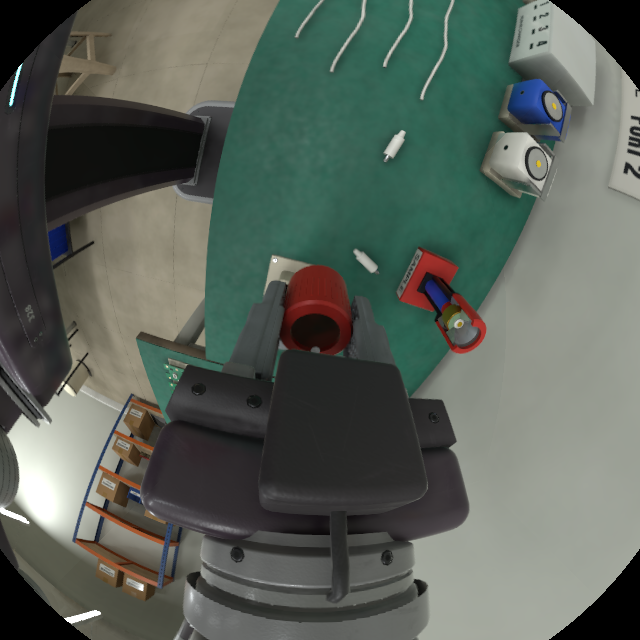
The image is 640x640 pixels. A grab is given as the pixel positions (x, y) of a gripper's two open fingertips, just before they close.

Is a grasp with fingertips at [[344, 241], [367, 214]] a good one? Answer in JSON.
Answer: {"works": false, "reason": "misses"}

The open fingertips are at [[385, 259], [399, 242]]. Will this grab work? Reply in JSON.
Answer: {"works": false, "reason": "misses"}

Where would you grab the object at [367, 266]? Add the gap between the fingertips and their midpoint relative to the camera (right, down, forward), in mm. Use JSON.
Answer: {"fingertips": [[357, 269], [376, 252]], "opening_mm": 34, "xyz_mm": [60, -76, 295]}

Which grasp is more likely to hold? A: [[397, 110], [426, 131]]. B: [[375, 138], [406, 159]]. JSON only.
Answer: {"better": "B", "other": "misses"}

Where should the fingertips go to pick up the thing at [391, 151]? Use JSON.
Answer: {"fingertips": [[380, 137], [405, 154]]}

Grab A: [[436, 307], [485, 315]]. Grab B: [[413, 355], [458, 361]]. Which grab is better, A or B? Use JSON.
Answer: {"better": "A", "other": "misses"}

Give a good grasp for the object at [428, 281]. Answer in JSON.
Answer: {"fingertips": [[435, 335], [477, 303]]}

